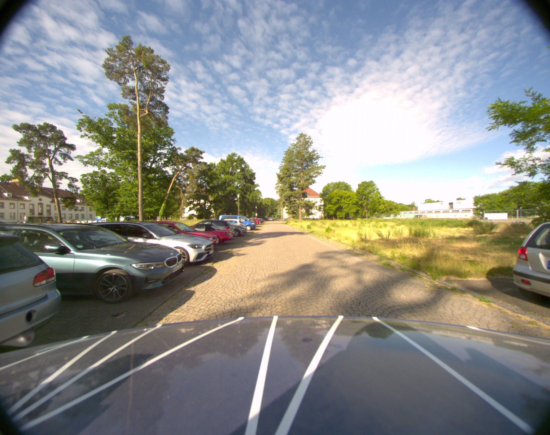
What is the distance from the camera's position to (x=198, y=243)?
6794 mm

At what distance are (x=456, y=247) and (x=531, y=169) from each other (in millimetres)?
3758

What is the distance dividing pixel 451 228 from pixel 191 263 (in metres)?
22.7

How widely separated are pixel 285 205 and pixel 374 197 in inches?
1113

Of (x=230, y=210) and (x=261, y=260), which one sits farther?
(x=230, y=210)

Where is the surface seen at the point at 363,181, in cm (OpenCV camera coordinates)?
(2463, -1083, 5436)

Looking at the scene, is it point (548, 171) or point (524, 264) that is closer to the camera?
point (524, 264)

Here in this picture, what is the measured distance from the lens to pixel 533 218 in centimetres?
568

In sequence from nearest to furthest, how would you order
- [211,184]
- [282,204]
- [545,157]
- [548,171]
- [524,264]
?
[524,264]
[545,157]
[548,171]
[282,204]
[211,184]

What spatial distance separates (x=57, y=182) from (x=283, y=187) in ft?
180

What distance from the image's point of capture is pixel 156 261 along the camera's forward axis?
4146mm

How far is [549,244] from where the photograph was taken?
3.20 meters

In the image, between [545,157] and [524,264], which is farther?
[545,157]

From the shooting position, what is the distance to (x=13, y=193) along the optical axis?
237ft

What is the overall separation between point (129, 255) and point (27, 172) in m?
57.9

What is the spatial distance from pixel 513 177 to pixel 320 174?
53.3 meters

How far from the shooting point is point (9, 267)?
2.16m

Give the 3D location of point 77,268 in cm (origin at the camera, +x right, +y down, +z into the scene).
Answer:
(-355, 87, 345)

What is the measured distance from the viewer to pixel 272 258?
7822mm

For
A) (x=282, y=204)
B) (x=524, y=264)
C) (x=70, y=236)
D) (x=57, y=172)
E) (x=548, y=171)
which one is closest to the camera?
(x=524, y=264)

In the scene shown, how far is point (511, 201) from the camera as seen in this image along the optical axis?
274 inches

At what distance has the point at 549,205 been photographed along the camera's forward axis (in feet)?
19.7

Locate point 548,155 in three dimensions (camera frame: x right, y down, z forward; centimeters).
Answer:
(627, -147, 445)
